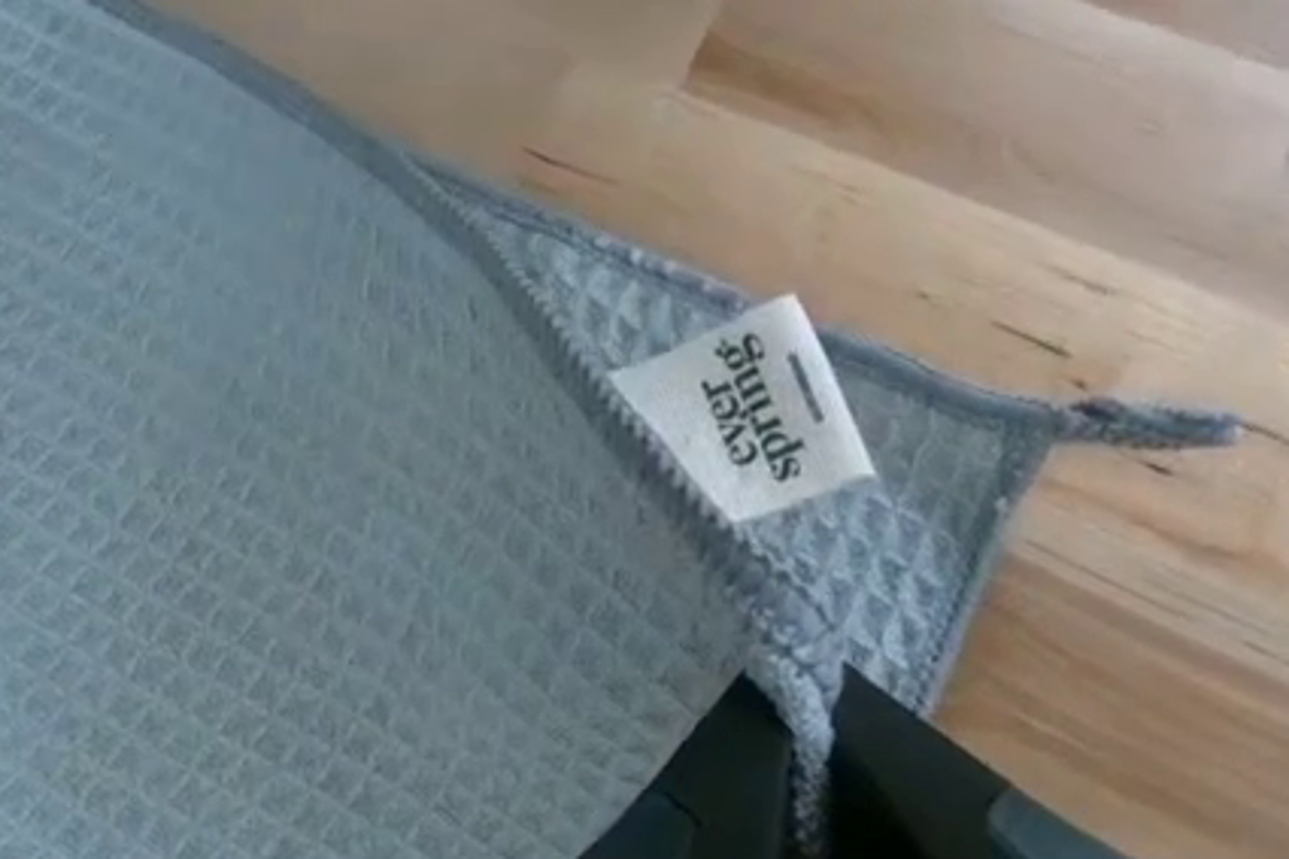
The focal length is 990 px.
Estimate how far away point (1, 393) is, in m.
0.187
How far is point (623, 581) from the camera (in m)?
0.166
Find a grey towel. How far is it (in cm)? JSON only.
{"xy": [180, 508], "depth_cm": 18.0}
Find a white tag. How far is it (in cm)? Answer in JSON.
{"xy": [756, 411], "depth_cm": 16.9}
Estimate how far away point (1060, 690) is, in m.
0.164
